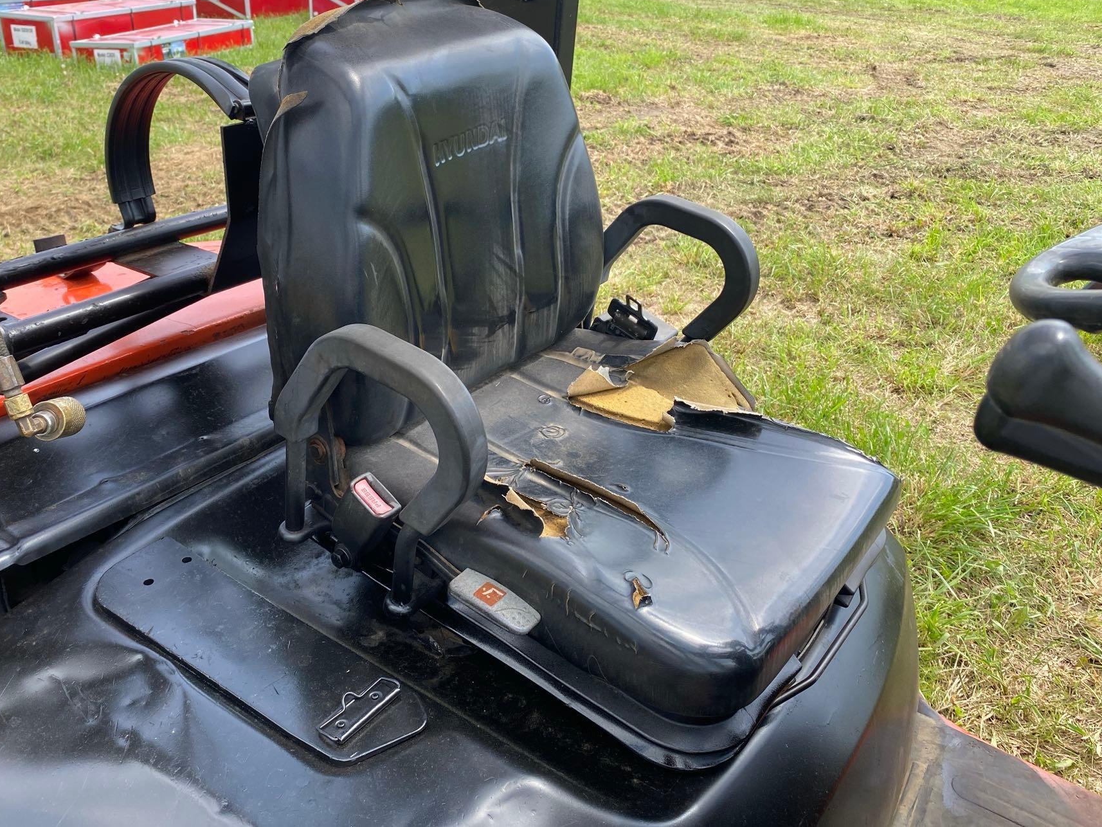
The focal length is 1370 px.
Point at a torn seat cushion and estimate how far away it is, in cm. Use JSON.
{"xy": [655, 526], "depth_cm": 116.6}
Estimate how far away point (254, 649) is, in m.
1.15
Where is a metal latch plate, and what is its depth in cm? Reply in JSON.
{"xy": [255, 652], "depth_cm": 114.7}
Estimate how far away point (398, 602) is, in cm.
117.8
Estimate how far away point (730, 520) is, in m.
1.19
